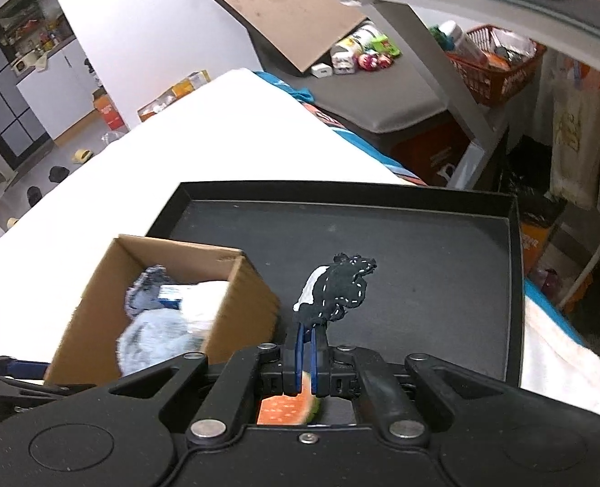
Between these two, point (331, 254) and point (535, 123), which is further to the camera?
point (535, 123)

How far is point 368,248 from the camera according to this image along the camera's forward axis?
1.083ft

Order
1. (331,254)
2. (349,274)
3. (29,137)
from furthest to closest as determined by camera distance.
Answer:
(29,137), (331,254), (349,274)

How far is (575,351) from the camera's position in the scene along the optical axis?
196mm

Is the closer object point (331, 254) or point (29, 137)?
point (331, 254)

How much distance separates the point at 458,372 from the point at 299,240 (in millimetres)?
288

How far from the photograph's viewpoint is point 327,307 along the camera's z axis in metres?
0.128

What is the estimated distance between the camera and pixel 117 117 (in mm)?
1900

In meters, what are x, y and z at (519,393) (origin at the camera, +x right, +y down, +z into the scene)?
(0.050, 0.034, 0.059)

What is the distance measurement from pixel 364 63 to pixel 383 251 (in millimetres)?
511

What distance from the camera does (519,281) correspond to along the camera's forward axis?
242 mm

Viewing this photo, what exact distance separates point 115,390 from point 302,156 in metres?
0.416

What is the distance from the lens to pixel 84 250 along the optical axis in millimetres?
476

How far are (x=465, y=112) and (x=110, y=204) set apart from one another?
2.086 feet

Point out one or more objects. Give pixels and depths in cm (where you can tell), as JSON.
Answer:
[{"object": "red basket", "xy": [495, 65]}, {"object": "watermelon-slice toy", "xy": [289, 409], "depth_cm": 23.2}, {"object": "box", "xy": [236, 314], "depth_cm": 23.5}, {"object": "tray floor", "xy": [413, 268], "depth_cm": 30.3}]

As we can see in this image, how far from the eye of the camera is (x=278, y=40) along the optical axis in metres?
0.646

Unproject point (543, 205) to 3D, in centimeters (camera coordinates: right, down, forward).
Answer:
(46.5, -7.5, 52.0)

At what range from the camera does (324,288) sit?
13.2cm
